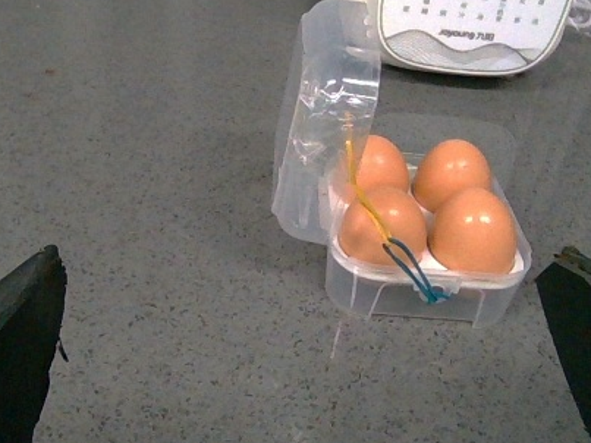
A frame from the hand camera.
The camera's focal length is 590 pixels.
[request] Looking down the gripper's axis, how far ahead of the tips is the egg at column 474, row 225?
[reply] The along-axis distance from the fingertips to the egg at column 474, row 225 works out to 14.3 centimeters.
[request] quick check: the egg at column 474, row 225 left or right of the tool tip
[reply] To bring the tool in line with the egg at column 474, row 225, nudge it right.
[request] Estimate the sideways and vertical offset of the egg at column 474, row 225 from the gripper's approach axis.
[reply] Aligning the claw with the egg at column 474, row 225 in the tool frame takes 9.7 centimeters right and 10.1 centimeters down.
